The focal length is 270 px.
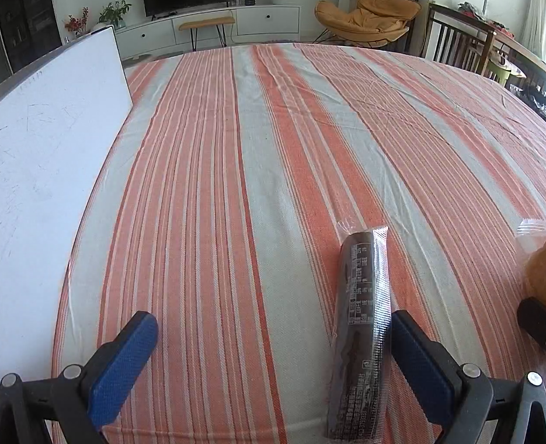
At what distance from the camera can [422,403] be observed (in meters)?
0.06

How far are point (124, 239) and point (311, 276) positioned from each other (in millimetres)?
108

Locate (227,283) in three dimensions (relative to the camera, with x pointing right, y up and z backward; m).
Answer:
(-0.022, -0.029, -0.123)

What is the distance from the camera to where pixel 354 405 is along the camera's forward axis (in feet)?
0.25

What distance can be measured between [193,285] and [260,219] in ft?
0.17

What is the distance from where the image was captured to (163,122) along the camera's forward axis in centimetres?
22.1

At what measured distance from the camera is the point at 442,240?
139mm

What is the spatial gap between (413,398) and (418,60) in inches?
22.60

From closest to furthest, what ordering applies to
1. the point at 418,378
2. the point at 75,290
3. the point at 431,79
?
the point at 418,378, the point at 75,290, the point at 431,79

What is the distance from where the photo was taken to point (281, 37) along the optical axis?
215.1cm

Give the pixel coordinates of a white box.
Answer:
(5, 199)

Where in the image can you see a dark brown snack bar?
[362,334]

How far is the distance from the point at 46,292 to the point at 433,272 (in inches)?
8.46

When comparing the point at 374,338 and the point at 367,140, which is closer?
the point at 374,338

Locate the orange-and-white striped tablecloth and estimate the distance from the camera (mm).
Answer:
[266,134], 202 mm

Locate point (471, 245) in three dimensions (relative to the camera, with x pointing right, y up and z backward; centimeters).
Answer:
(12.7, -1.3, -13.7)

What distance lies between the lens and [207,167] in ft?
0.58

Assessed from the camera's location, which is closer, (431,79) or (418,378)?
(418,378)

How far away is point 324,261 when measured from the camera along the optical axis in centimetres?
13.1

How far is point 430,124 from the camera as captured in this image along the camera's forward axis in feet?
0.75
